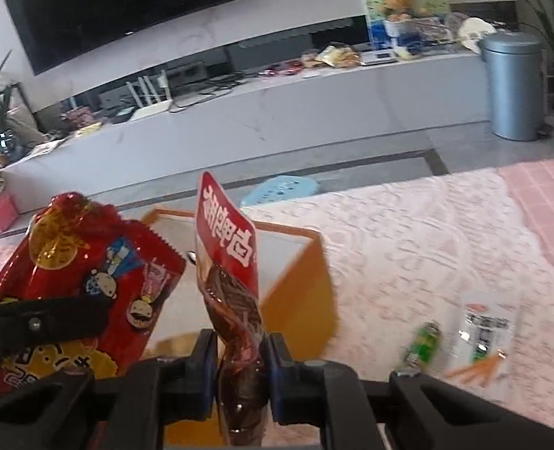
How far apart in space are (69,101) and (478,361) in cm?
225.0

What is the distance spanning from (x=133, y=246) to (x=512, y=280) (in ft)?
1.241

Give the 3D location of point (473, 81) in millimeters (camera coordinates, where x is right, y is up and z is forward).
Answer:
(806, 585, 1525)

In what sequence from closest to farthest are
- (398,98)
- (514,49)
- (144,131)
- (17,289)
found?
(17,289) → (514,49) → (398,98) → (144,131)

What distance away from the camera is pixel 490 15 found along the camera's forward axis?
1.592 metres

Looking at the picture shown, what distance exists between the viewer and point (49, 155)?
1.892 m

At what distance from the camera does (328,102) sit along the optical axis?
5.470 ft

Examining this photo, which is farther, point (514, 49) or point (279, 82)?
point (279, 82)

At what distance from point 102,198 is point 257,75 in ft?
3.095

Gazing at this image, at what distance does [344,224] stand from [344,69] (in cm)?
125.9

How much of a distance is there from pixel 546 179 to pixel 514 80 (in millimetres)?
1050

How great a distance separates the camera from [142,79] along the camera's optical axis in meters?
1.868

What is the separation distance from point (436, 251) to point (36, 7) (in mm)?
2057

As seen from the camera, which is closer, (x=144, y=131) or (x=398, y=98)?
(x=398, y=98)

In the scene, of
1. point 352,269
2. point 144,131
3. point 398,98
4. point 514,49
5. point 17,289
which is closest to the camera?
point 17,289

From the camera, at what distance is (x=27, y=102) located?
198.2 centimetres

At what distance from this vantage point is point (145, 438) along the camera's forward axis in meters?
0.059

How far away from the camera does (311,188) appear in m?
1.180

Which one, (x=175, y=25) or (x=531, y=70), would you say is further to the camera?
(x=175, y=25)

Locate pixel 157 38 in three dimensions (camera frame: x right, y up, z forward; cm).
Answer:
(-54.0, 87.9, 178.7)

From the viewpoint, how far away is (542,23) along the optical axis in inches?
56.93

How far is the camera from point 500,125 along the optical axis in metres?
1.472

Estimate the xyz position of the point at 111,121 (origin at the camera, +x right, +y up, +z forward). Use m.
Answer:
(-0.780, 0.501, 1.873)
